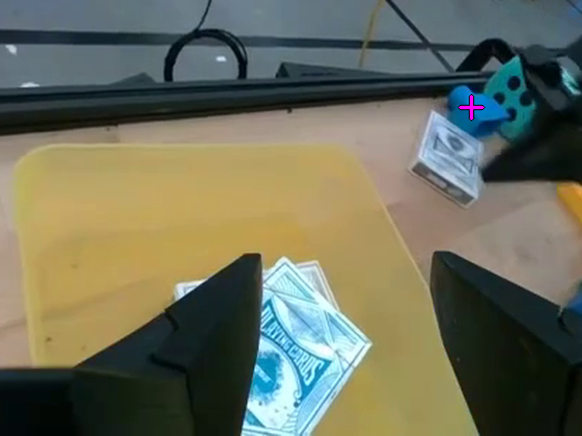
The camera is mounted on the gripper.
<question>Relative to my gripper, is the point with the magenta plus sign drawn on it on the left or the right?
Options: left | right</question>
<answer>right</answer>
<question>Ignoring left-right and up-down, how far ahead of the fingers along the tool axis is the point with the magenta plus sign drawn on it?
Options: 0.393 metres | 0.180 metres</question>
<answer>0.393 metres</answer>
